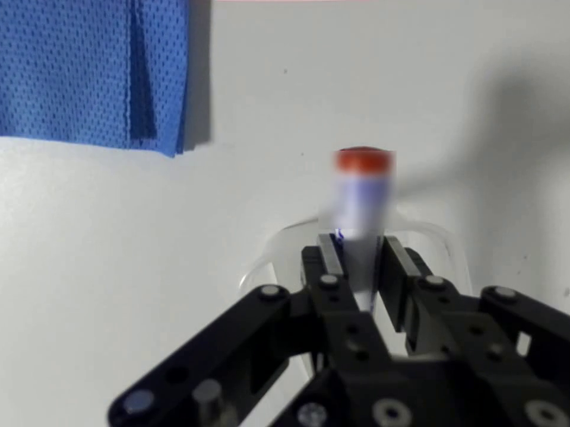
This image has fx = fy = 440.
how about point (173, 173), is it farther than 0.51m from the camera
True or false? false
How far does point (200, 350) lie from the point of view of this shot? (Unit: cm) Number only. 9.7
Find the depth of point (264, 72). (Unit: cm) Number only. 21.8
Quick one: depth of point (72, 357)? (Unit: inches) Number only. 11.2
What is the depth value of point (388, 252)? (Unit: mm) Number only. 159
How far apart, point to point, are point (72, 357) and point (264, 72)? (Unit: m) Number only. 0.219
